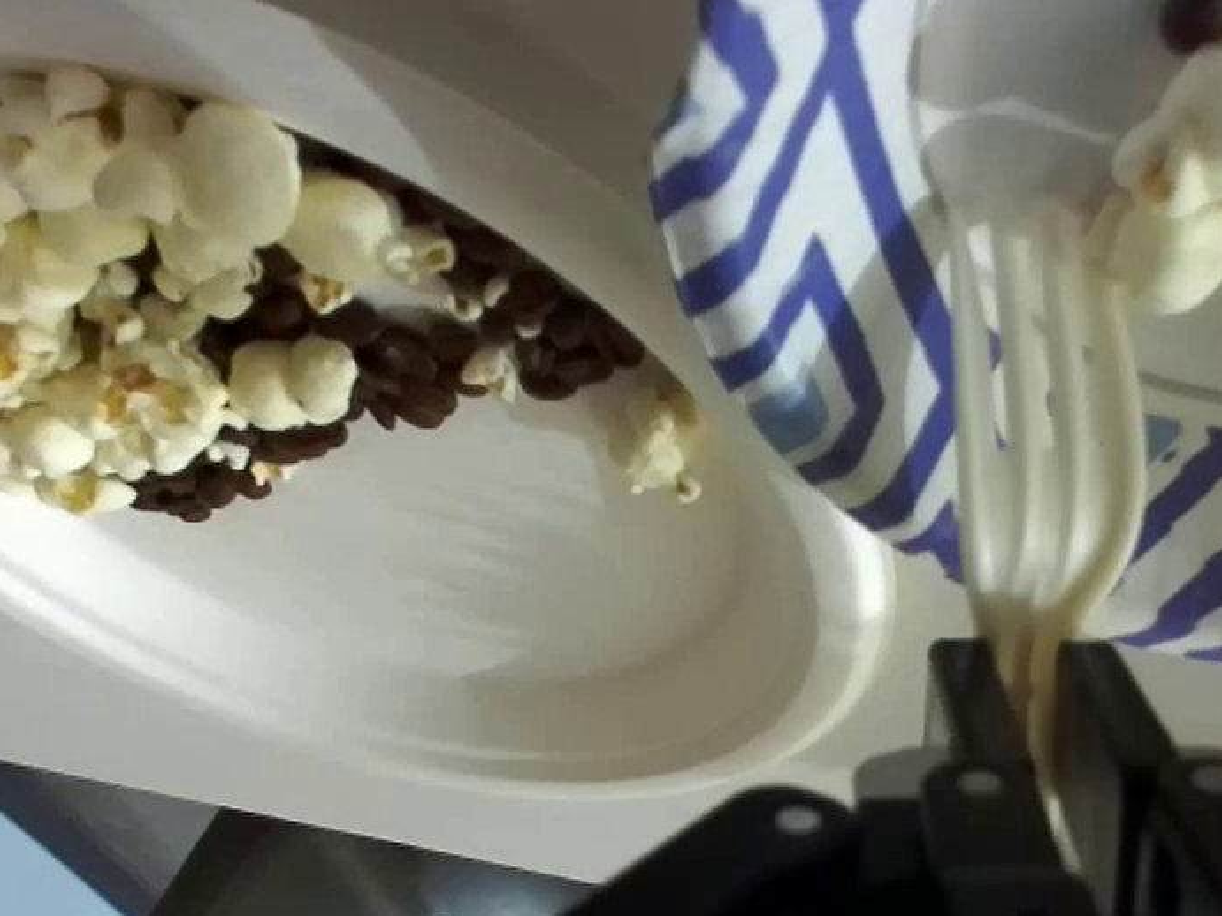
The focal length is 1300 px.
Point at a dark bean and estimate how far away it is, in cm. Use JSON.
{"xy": [1205, 0], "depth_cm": 14.6}
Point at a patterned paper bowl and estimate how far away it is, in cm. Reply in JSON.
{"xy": [835, 285], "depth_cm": 16.3}
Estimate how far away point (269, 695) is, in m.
0.324
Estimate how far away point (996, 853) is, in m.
0.115
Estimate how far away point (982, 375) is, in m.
0.172
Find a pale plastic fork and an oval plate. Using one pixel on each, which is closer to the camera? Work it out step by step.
Pale plastic fork: at (1047, 442), depth ≈ 16.9 cm
Oval plate: at (416, 639), depth ≈ 31.4 cm
Compare the depths: 16.9 < 31.4
Closer: pale plastic fork
